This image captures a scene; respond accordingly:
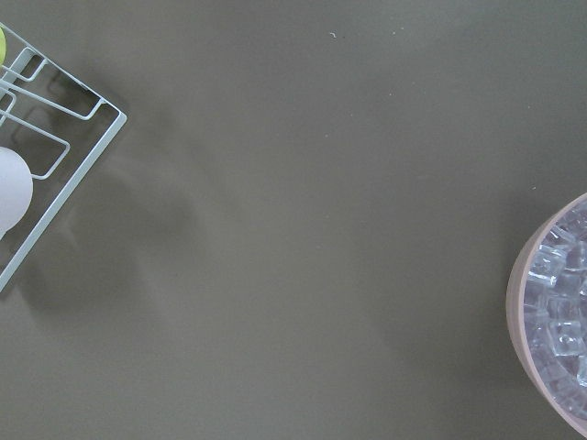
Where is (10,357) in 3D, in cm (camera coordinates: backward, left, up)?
(-41.1, 27.4, -13.1)

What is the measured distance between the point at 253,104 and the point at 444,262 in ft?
0.785

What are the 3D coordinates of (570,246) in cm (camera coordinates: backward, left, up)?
(-32.7, -21.2, -1.8)

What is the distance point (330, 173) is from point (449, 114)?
0.423 ft

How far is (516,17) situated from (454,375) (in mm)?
351

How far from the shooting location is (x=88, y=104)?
0.437 metres

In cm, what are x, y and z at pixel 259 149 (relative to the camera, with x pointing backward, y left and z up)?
(-42.1, 3.4, 7.2)

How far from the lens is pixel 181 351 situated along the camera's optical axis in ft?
1.317

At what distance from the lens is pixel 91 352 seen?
40.6cm

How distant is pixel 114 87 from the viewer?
0.438 m

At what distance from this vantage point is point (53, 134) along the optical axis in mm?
437

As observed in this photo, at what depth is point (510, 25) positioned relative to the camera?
0.420 meters

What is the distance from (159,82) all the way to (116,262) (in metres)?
0.186

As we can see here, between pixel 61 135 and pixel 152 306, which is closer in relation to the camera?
pixel 152 306

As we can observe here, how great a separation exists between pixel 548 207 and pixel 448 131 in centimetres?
11.5

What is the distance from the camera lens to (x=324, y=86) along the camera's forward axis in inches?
16.70

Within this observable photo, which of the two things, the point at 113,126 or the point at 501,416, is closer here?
the point at 501,416

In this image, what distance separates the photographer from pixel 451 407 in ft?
1.246

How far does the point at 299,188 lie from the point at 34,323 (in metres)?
0.289

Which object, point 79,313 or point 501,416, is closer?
point 501,416

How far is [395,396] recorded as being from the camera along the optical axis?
1.261ft
